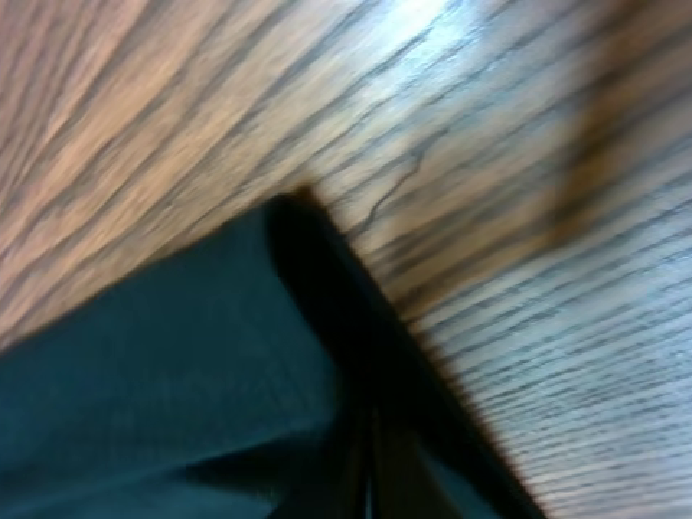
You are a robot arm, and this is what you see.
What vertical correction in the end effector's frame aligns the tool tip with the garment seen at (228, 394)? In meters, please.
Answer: down 0.021 m
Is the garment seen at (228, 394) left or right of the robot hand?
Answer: left
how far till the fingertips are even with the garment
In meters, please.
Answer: 0.034 m
